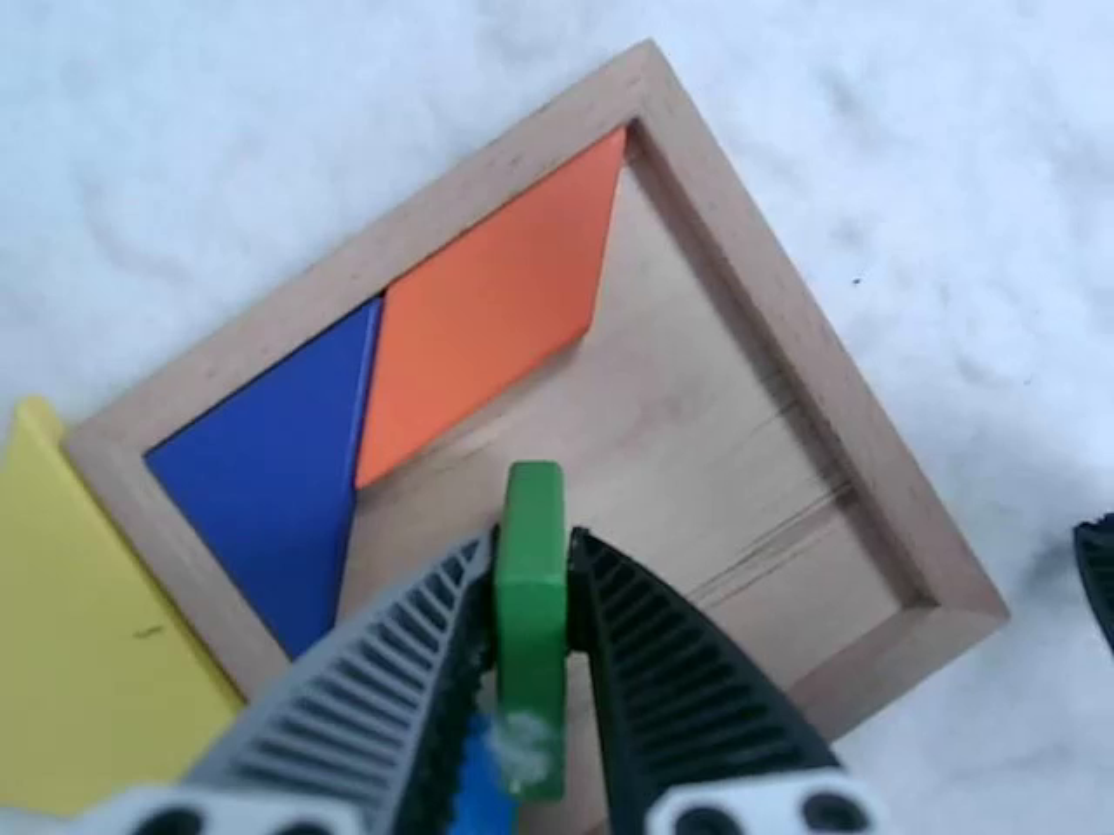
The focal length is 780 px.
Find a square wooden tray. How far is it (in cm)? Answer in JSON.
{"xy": [818, 399], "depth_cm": 14.2}
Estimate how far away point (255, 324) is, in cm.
13.5
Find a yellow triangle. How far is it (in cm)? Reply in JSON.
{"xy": [70, 642], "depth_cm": 13.2}
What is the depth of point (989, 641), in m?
0.154
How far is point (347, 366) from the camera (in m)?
0.136
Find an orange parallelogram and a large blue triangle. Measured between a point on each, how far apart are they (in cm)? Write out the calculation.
Orange parallelogram: pixel (496, 307), depth ~ 13.7 cm
Large blue triangle: pixel (270, 470), depth ~ 13.6 cm
Gap across the image ~ 4.8 cm
Depth gap = 13.7 - 13.6 = 0.1 cm
Total distance = sqrt(gap across the image**2 + depth gap**2) = sqrt(4.8**2 + 0.1**2) = 4.8 cm
